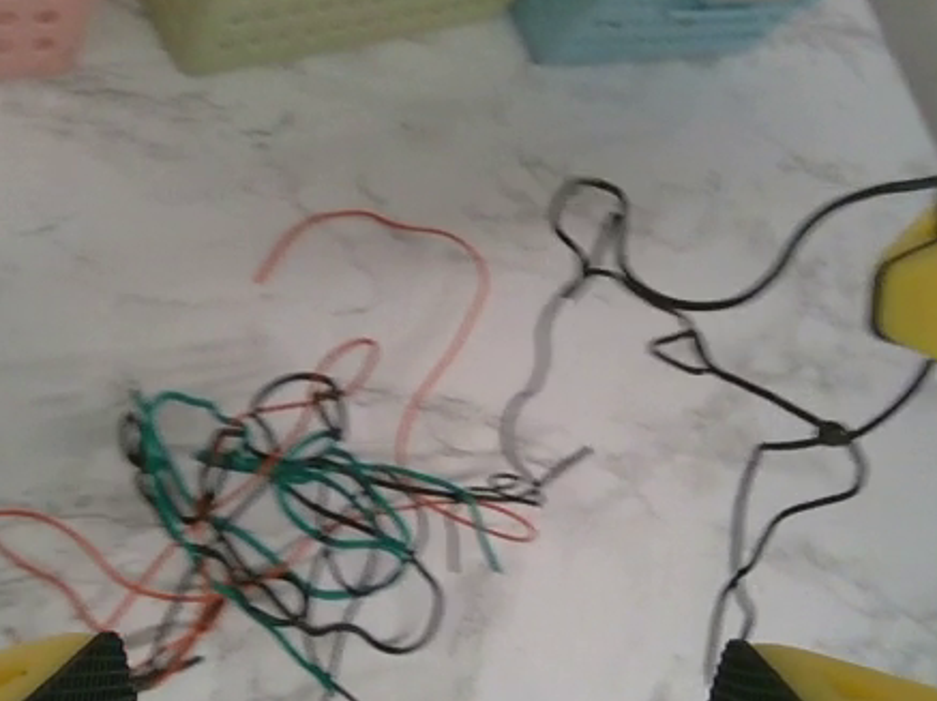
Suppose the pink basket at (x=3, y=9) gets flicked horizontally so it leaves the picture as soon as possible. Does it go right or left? left
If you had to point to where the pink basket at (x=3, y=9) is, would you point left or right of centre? left
